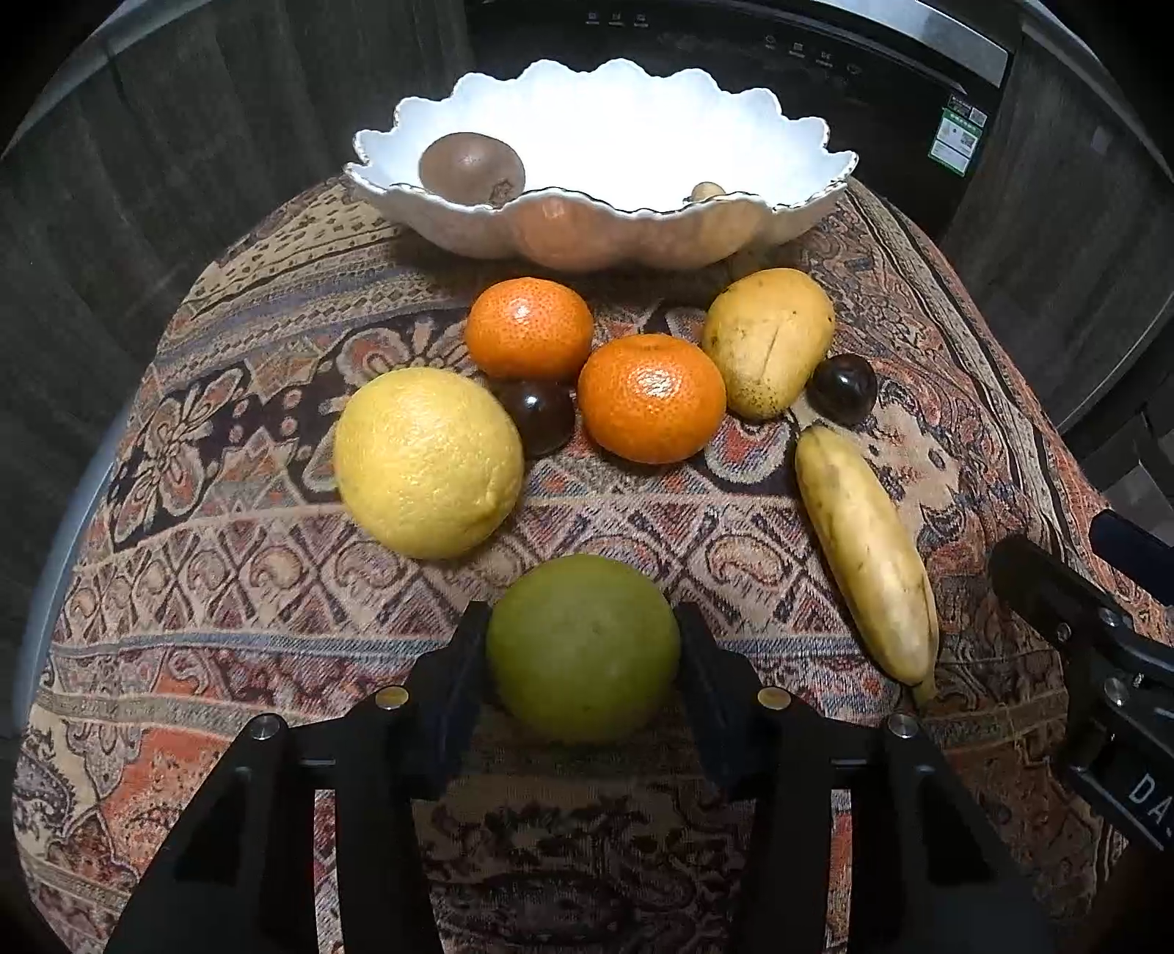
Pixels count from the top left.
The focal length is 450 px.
Someone named the side of the small tan fruit at <768, 329> that the green fruit at <585, 641> is on and got it right. Which side did they name, left or right?
Answer: left
To get rid of the small tan fruit at <768, 329> with a single half-width crop, which side should I cut away, left or right?
Answer: right
Leaving out the nearer of the kiwi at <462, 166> and the green fruit at <585, 641> to the camera, is the kiwi the one left?
Answer: yes
